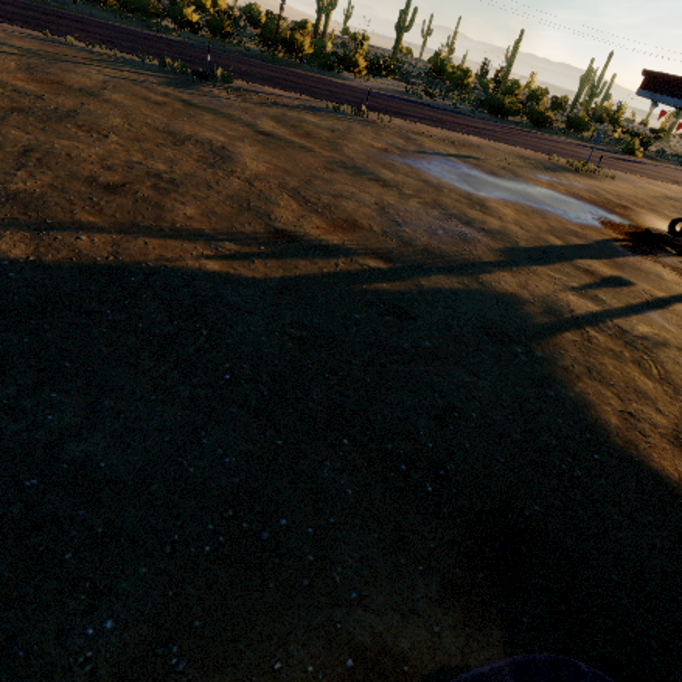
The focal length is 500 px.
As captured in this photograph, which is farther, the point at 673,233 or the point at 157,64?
the point at 157,64

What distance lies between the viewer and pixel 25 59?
15069mm

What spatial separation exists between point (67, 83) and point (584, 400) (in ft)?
51.2

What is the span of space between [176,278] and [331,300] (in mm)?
2201

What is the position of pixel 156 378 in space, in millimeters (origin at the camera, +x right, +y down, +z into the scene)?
(-1892, 351, 5466)

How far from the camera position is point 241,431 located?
5071 millimetres

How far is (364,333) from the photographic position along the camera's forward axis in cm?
698

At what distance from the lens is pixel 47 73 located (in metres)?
14.4

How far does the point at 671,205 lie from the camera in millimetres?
21385

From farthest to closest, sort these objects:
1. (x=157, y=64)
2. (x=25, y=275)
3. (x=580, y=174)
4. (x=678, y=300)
(x=580, y=174) → (x=157, y=64) → (x=678, y=300) → (x=25, y=275)

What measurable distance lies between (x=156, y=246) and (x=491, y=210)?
31.0 ft

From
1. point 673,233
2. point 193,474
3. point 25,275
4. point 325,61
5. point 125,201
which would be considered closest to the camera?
point 193,474

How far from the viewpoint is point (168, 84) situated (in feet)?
55.3

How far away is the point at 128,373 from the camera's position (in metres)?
5.43

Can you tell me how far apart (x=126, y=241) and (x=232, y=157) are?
17.6ft

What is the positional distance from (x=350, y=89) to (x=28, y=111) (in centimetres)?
1924

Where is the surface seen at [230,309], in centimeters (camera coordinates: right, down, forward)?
(-142, -45, 674)

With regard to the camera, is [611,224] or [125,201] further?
[611,224]

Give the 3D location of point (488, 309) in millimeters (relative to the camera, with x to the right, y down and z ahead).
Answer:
(2554, -558, 8289)

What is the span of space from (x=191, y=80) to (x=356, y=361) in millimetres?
16447

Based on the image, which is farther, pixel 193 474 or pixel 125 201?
pixel 125 201

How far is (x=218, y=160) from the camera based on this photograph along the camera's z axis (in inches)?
459

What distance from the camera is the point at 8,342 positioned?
5.48 m
